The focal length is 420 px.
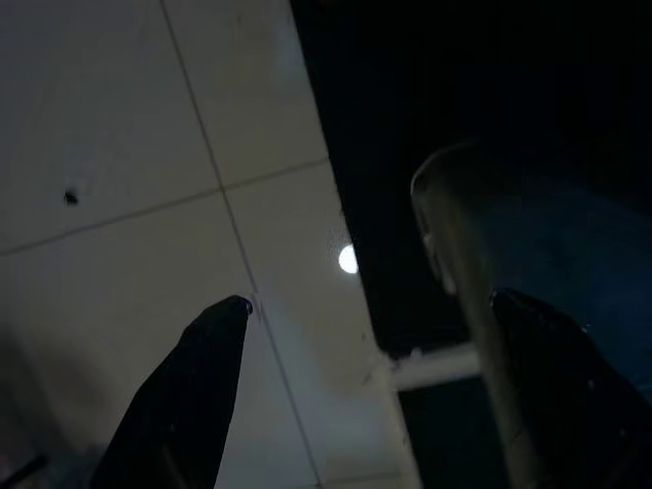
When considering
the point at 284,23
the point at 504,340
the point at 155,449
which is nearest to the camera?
the point at 155,449

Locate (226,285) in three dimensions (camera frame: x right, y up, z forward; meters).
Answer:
(-0.183, -0.075, 0.737)

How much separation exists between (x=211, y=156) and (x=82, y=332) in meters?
0.467

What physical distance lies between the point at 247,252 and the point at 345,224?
0.586 ft

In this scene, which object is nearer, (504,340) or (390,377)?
(504,340)

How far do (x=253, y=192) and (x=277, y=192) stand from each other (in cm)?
4.1

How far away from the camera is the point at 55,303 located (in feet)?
2.697

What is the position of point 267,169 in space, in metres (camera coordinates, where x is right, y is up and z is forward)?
(-0.100, 0.118, 0.664)

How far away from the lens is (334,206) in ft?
2.178

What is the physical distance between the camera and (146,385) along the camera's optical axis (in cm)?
7.7

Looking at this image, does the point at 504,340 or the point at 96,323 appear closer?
the point at 504,340

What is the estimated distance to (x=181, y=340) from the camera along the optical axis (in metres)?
0.087

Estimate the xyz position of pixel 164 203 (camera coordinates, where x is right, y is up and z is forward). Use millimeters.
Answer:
(-285, 69, 715)

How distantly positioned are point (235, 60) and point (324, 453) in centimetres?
72.7

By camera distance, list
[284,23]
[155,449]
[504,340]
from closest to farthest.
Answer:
[155,449], [504,340], [284,23]

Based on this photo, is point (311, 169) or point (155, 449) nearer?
point (155, 449)

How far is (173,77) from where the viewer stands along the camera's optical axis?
2.148 feet

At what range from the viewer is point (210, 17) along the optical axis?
24.53 inches

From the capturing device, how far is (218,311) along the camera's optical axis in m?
0.101

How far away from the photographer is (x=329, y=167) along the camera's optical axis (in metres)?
0.644

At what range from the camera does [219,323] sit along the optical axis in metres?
0.095

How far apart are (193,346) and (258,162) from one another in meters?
0.604

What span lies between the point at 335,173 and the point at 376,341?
0.961ft
